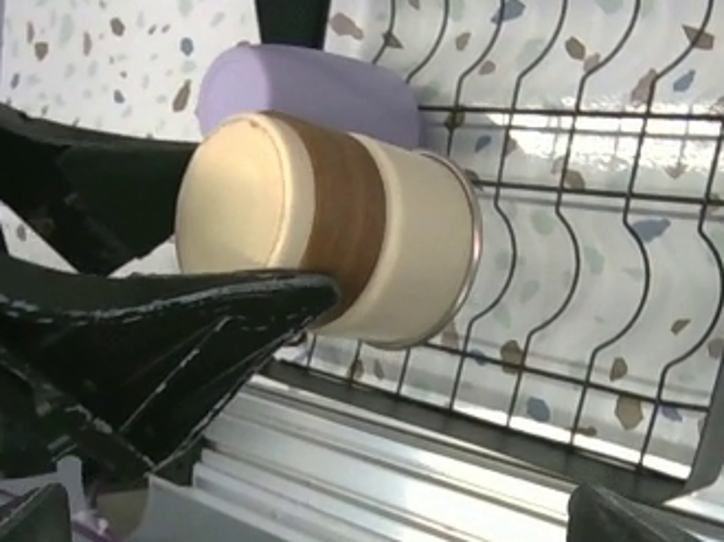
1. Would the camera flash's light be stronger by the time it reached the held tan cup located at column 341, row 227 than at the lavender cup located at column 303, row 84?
yes
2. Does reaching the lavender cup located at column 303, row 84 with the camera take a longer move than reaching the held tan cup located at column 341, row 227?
yes
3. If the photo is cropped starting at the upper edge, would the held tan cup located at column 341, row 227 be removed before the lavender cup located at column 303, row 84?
no
